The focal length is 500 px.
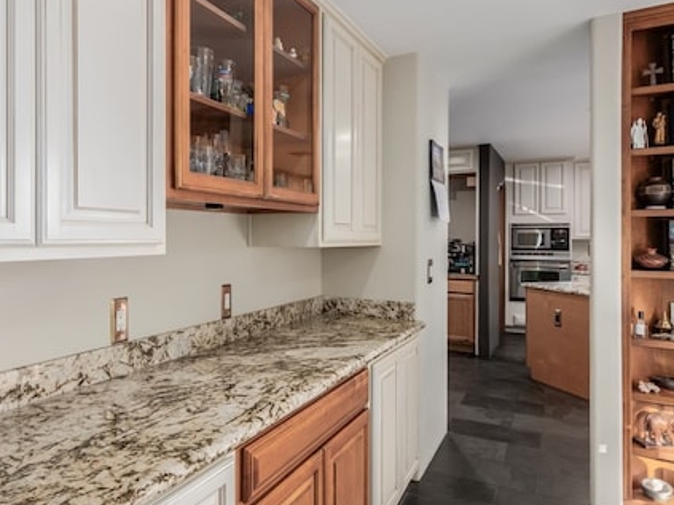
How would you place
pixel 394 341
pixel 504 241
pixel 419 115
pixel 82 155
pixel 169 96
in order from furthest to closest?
1. pixel 504 241
2. pixel 419 115
3. pixel 394 341
4. pixel 169 96
5. pixel 82 155

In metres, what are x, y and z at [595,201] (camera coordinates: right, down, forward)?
(1.22, -0.25, 2.50)

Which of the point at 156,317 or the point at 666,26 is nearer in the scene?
the point at 156,317

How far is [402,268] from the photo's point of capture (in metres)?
2.78

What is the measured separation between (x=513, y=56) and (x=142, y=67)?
2.32 meters

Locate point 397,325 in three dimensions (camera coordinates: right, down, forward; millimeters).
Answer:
(301, 373, 2600)

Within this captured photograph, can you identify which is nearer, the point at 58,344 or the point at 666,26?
the point at 58,344

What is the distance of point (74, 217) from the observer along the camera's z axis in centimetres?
102

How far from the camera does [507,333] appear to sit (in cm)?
699

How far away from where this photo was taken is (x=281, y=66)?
74.1 inches

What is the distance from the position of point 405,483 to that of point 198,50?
7.48ft

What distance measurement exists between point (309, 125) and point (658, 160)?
5.89 feet

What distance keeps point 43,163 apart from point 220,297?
115 centimetres

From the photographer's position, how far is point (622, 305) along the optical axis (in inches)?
98.1

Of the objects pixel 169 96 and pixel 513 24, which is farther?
pixel 513 24

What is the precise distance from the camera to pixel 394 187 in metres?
2.82

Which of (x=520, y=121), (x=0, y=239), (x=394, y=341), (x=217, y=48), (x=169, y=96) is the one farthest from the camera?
(x=520, y=121)

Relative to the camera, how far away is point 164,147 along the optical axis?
4.22 ft

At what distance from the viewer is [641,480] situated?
2620 mm

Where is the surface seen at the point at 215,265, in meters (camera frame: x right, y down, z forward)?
(-0.50, 0.05, 2.02)

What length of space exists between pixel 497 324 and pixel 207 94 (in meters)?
5.47

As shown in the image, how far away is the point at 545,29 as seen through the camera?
98.8 inches

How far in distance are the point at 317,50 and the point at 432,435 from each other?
2.34 m
